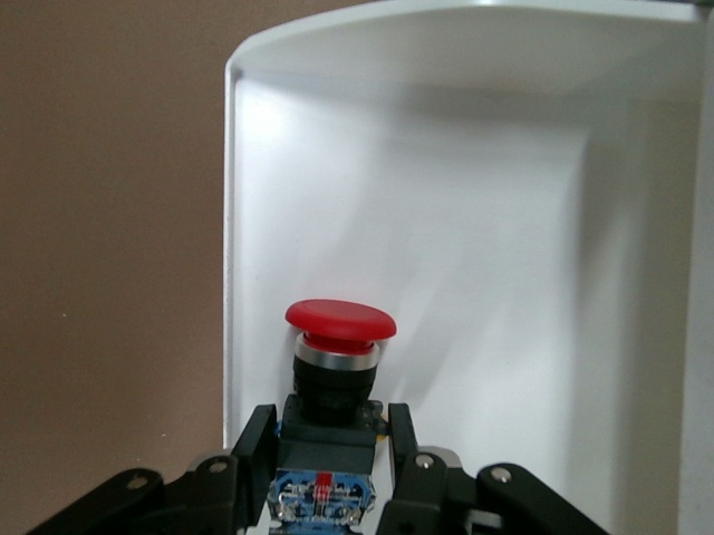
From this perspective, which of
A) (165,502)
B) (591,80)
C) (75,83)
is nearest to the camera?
(165,502)

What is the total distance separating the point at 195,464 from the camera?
11.9 centimetres

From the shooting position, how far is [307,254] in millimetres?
152

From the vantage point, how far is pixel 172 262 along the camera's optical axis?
0.305m

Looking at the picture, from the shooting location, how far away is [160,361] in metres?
0.308

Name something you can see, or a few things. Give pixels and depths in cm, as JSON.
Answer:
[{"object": "button", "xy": [338, 322], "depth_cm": 13.4}]

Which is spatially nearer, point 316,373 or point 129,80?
point 316,373

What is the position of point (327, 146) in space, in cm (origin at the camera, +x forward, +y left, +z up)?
(15.1, 1.1, 4.3)

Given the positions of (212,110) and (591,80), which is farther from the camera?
(212,110)

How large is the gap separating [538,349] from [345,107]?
0.116 metres

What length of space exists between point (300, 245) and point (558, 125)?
4.21 inches

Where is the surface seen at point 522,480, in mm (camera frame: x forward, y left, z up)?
(105, -40, -52)

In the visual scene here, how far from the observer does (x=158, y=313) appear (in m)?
0.306

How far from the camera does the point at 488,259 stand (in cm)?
16.0

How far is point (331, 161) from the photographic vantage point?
151 mm

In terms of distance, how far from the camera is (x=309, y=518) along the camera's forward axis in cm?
13.2

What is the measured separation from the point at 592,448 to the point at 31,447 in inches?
13.98

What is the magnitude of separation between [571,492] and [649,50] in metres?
0.172
